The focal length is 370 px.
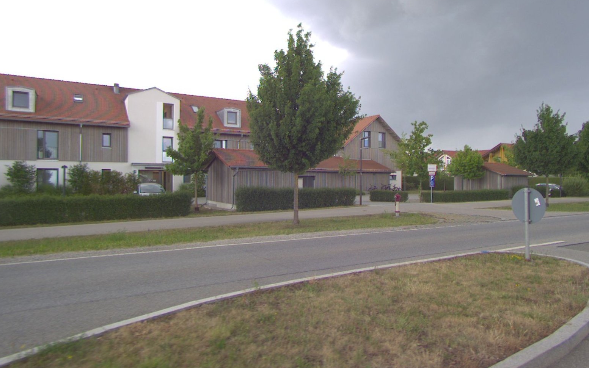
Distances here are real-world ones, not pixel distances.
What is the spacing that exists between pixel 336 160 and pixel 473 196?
51.2 ft

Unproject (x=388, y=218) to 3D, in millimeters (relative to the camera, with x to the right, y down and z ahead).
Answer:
(3766, 1323, 15077)

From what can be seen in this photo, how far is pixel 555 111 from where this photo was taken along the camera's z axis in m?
24.7

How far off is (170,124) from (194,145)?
12.3 m

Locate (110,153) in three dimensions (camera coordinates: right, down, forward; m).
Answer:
(-15.40, -2.42, 30.71)

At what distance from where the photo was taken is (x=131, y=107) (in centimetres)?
3151

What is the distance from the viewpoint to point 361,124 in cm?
4912

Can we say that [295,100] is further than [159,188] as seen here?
No

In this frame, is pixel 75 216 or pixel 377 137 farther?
pixel 377 137

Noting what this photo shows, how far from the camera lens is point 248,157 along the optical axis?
22145 mm

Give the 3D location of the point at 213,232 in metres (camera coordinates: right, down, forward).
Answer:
(-2.44, 1.40, 11.20)

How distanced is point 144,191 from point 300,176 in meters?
25.1

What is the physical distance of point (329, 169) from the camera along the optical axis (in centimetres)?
4280

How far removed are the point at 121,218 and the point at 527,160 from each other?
2466cm

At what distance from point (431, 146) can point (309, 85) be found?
18380 mm

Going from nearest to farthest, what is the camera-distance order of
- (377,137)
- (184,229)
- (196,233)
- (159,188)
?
(196,233) < (184,229) < (159,188) < (377,137)

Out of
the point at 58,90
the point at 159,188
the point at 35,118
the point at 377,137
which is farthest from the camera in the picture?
the point at 377,137

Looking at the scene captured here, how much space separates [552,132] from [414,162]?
8888mm

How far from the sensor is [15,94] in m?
27.5

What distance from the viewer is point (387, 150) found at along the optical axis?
2074 inches

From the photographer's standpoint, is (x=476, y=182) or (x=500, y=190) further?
(x=476, y=182)

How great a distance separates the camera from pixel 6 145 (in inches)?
1065

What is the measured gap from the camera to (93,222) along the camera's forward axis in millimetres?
13931
